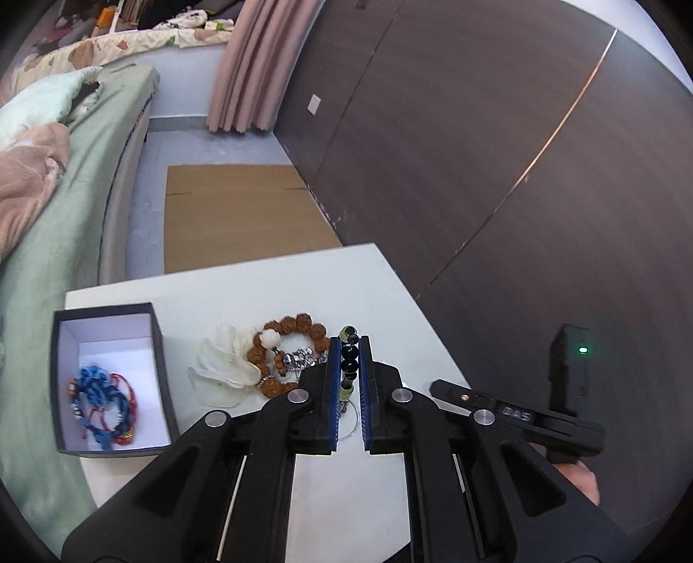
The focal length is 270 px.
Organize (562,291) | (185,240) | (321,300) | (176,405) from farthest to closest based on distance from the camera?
(185,240) > (562,291) > (321,300) > (176,405)

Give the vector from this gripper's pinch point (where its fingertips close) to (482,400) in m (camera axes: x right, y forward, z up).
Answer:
(0.110, 0.048, -0.064)

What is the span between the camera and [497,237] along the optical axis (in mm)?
585

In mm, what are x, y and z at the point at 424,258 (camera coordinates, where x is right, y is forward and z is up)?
(234, 783, 57)

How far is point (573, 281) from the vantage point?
17.10 inches

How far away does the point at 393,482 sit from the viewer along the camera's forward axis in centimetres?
20.6

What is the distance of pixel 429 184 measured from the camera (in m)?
0.725

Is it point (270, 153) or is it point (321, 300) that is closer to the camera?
point (321, 300)

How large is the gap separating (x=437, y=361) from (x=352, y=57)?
1190 millimetres

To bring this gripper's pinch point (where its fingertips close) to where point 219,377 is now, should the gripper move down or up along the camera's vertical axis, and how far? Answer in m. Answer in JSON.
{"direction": "down", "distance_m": 0.052}

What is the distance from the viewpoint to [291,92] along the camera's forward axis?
129.2 cm

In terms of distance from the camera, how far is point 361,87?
0.857 metres

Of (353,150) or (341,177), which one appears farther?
(341,177)

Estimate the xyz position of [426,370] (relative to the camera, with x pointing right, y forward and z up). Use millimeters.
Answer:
(100, 310, -116)

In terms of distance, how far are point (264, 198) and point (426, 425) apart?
1175 mm

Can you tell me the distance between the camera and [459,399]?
8.01 inches

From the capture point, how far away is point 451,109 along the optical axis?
60.4 cm

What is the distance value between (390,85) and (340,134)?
32.2 cm

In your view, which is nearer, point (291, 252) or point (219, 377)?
point (219, 377)

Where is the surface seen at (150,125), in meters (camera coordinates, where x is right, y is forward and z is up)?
(-1.162, 1.061, 0.900)

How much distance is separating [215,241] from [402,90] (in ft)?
2.731

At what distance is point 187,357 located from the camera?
0.211 m

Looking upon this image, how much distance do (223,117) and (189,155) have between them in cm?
31.5

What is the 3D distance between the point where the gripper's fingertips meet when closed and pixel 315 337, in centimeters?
14.7

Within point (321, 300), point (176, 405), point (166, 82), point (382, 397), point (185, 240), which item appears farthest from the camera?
point (166, 82)

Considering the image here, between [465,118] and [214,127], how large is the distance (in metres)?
1.327

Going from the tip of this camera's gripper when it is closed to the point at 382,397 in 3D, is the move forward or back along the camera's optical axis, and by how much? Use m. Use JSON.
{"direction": "back", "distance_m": 0.052}
